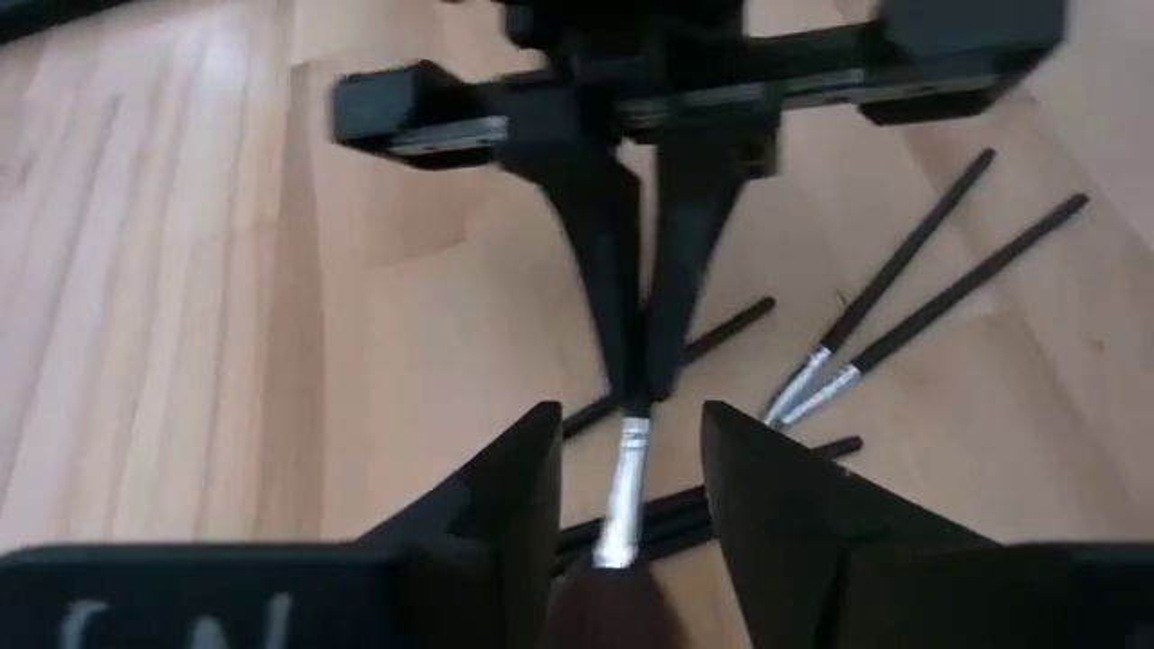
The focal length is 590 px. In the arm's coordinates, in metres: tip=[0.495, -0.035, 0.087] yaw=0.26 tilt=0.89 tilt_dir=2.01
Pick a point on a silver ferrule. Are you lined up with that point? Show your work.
Silver ferrule: at (848, 375)
Where the gripper would land if lowered vertically: (675, 525)
Offset right in the image ~ 0.062 m
Offset up in the image ~ 0.045 m
Image right, in the arm's axes = (cos(yaw), sin(yaw)) = (cos(0.26), sin(0.26)) = (0.966, 0.257)
Image up, in the arm's axes = (-sin(yaw), cos(yaw)) = (-0.257, 0.966)
Move = offset right * image right + offset up * image up = 0.062 * (0.966, 0.257) + 0.045 * (-0.257, 0.966) = (0.048, 0.059) m
Target = tip + move = (0.495, -0.035) + (0.048, 0.059) = (0.543, 0.024) m
Length of the move = sqrt(0.048**2 + 0.059**2) = 0.076 m
Lined up (within 0.02 m)? 0.076 >= 0.02, so no
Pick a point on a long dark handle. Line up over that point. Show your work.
Long dark handle: at (1055, 219)
Where the gripper would land if lowered vertically: (675, 525)
Offset right in the image ~ 0.140 m
Offset up in the image ~ 0.095 m
Image right, in the arm's axes = (cos(yaw), sin(yaw)) = (cos(0.26), sin(0.26)) = (0.966, 0.257)
Image up, in the arm's axes = (-sin(yaw), cos(yaw)) = (-0.257, 0.966)
Move = offset right * image right + offset up * image up = 0.140 * (0.966, 0.257) + 0.095 * (-0.257, 0.966) = (0.111, 0.128) m
Target = tip + move = (0.495, -0.035) + (0.111, 0.128) = (0.606, 0.093) m
Length of the move = sqrt(0.111**2 + 0.128**2) = 0.169 m
Lined up to begin with (within 0.02 m)? 0.169 >= 0.02, so no
